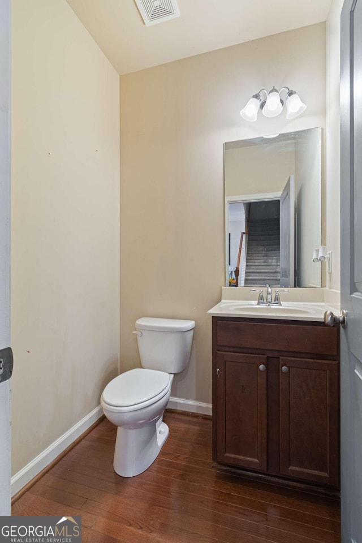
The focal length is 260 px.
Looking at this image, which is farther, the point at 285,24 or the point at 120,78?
the point at 120,78

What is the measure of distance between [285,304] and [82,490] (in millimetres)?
1514

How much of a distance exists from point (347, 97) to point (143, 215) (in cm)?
150

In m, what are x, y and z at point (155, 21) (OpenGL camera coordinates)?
(-0.16, 1.61, -1.67)

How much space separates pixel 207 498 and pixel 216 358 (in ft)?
2.14

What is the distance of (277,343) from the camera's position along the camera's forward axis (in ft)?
4.22

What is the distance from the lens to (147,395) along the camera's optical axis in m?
1.37

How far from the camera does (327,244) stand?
1.61 meters

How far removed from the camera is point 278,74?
175cm

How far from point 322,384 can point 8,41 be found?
1.59 meters

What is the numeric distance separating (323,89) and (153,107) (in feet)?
3.97

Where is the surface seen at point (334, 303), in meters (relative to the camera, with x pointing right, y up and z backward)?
(0.85, -0.18, -1.43)

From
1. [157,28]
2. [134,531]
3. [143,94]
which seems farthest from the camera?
[143,94]

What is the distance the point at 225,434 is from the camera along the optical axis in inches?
53.1

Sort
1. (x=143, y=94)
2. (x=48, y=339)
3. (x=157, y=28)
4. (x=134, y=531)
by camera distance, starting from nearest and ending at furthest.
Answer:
(x=134, y=531) → (x=48, y=339) → (x=157, y=28) → (x=143, y=94)

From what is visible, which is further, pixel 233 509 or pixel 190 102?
pixel 190 102

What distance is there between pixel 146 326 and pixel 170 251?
60 cm

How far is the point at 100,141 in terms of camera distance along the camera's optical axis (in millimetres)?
1919

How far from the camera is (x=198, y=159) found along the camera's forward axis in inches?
76.4

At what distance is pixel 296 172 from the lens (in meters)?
1.75

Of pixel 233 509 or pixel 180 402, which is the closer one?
pixel 233 509

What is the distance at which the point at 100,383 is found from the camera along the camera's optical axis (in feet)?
6.31

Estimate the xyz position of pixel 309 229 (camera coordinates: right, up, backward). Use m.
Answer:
(0.85, 0.27, -1.71)
